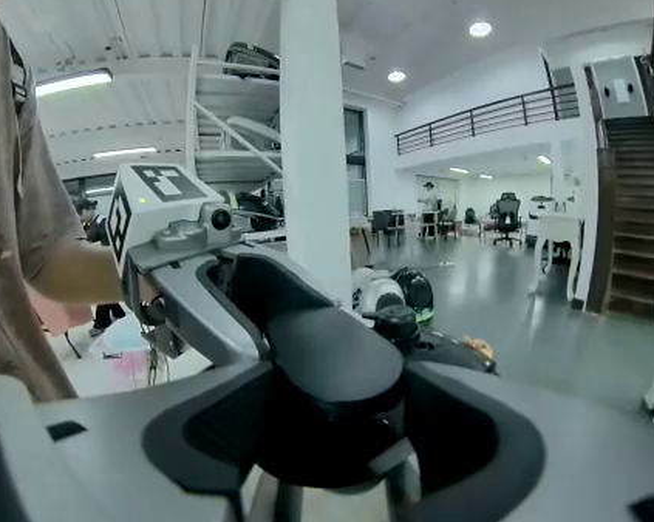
Q1. The surface at (455, 139): more than 3 meters from the lens or not?
Options: No | Yes
A1. Yes

Q2. How far apart, point to point, are the surface at (455, 139) and the surface at (450, 306)?
Options: 11.4 meters | 5.7 meters
A2. 5.7 meters

Q3. Find the distance between the surface at (509, 233) and the camera.
Options: 12.7 meters | 4.5 meters | 21.3 meters | 7.5 meters
A3. 4.5 meters

Q4. Tell me the distance from the camera to the surface at (382, 158).
Options: 6.9 meters | 10.6 meters
A4. 6.9 meters

Q5. Give the depth of the surface at (371, 65) relative to the camera.
Options: 5.2 meters | 8.1 meters
A5. 5.2 meters

Q6. Is the surface at (450, 306) less than 3 meters away from where the picture was taken?
Options: Yes | No
A6. Yes

